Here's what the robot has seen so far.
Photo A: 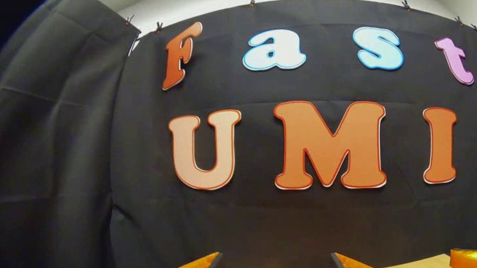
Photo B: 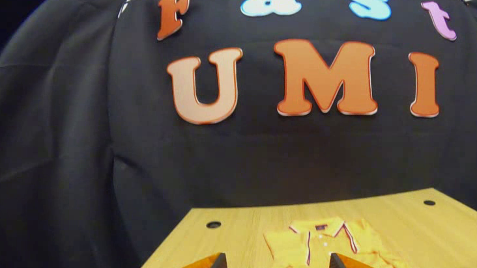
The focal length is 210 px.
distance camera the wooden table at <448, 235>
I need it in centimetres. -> It's roughly 29.3 cm from the lens.
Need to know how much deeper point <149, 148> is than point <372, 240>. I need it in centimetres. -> By about 44.5 cm.
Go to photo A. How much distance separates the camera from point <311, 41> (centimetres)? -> Roughly 72.9 cm.
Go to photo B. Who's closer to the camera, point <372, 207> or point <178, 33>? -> Point <372, 207>, it seems.
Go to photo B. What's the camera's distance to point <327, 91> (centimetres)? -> Close to 68.6 cm.
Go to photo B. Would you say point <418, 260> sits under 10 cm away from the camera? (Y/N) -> N
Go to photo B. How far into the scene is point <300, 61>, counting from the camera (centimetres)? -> 69.6 cm, roughly.
